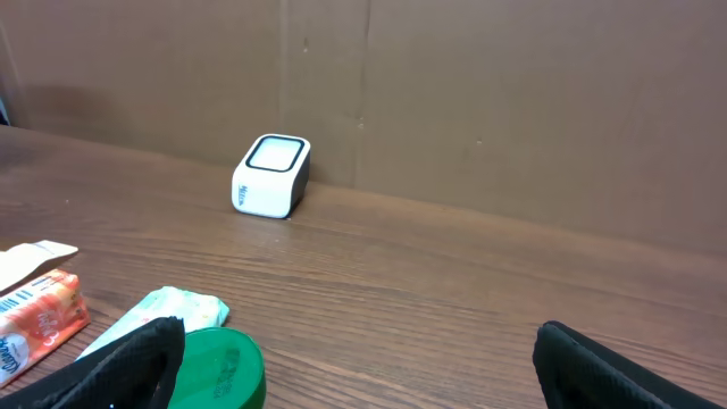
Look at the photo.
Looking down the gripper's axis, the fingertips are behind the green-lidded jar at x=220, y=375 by 6.9 cm.
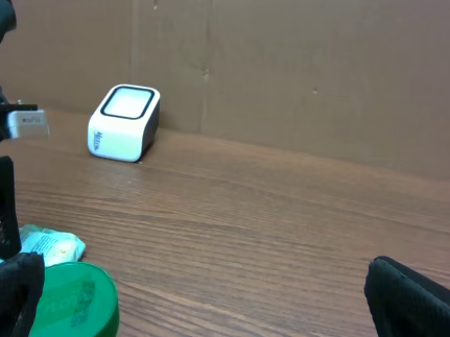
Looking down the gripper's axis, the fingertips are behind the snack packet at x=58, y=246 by 17.8 cm.
